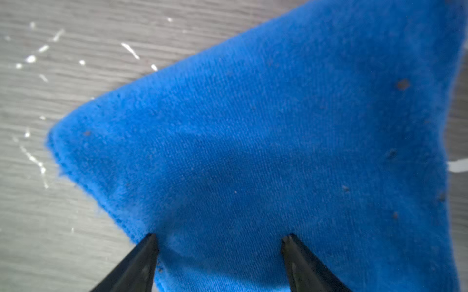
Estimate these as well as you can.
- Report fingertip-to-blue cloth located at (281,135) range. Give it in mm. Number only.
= 64
